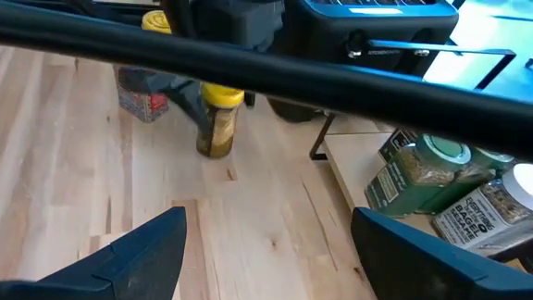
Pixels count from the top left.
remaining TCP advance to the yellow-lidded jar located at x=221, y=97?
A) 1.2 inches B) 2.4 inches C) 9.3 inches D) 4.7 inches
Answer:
C
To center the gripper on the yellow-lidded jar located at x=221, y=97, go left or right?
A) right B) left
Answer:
B
